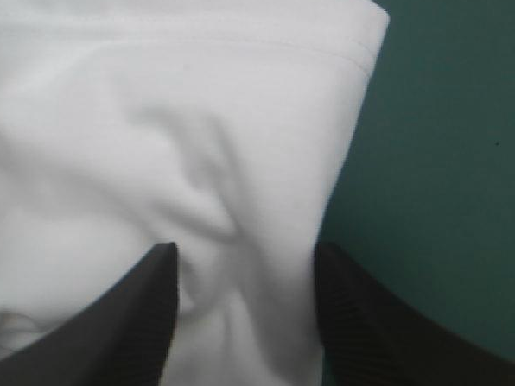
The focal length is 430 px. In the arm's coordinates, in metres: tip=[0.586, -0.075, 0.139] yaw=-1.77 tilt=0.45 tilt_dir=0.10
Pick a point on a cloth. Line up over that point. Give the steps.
Cloth: at (143, 111)
Spot straight below the gripper: (251, 260)
Error right in the image ≈ -0.041 m
Error up in the image ≈ 0.052 m
Image right, in the arm's axes = (cos(yaw), sin(yaw)) = (cos(-1.77), sin(-1.77)) = (-0.198, -0.980)
Image up, in the arm's axes = (-sin(yaw), cos(yaw)) = (0.980, -0.198)
Move = error right × image right + error up × image up = -0.041 × (-0.198, -0.980) + 0.052 × (0.980, -0.198) = (0.059, 0.030) m
Target = tip + move = (0.586, -0.075) + (0.059, 0.030) = (0.645, -0.045) m
Distance to move = √(0.059² + 0.030²) = 0.066 m
Lined up already (within 0.02 m)? 0.066 ≥ 0.02, so no
